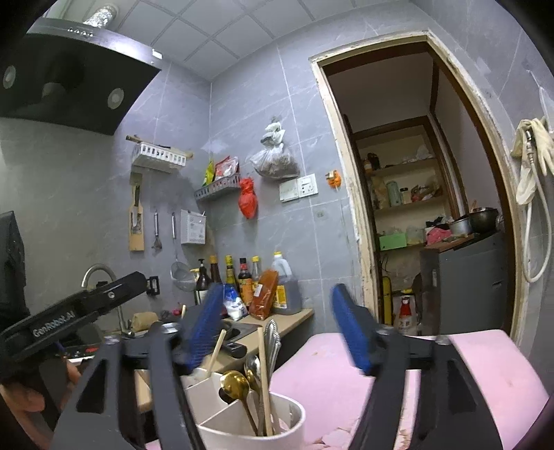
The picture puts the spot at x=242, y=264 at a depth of 38 in.
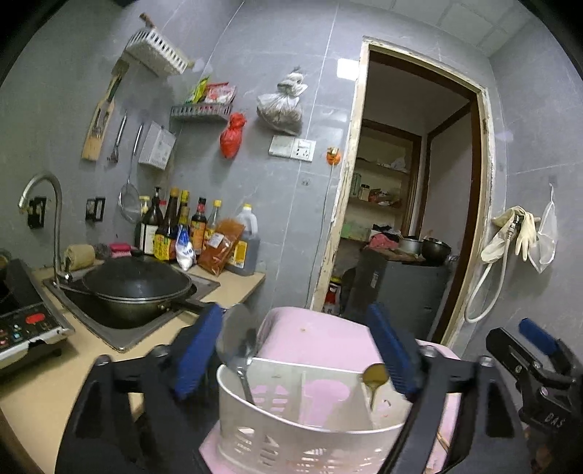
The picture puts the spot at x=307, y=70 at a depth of 30 in.
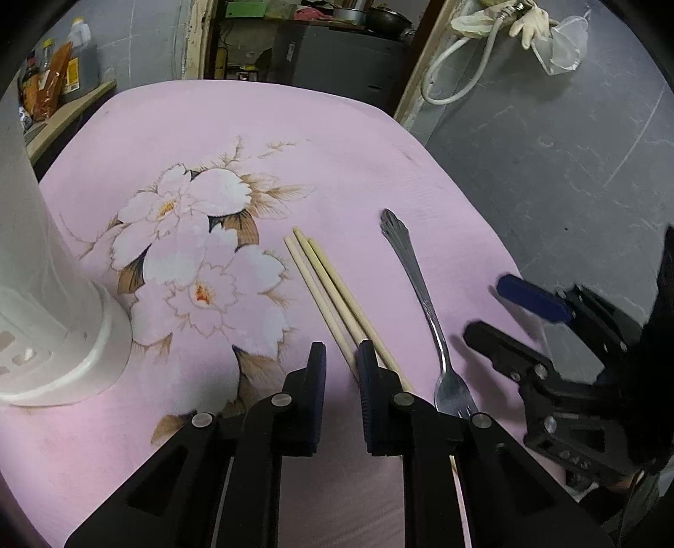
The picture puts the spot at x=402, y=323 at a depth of 6 in.
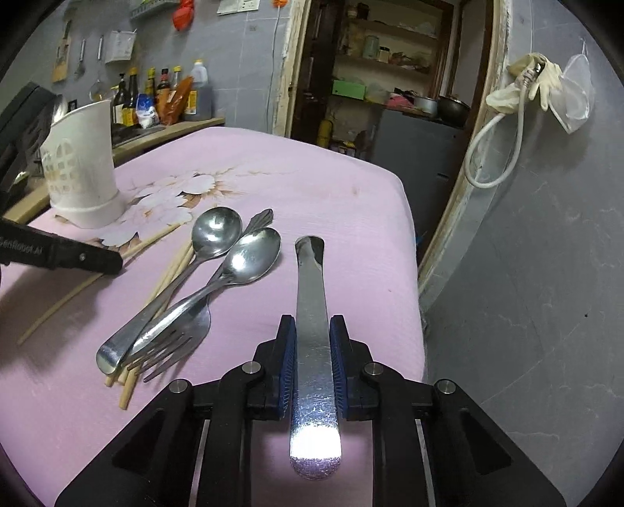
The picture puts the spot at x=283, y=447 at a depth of 3 in.
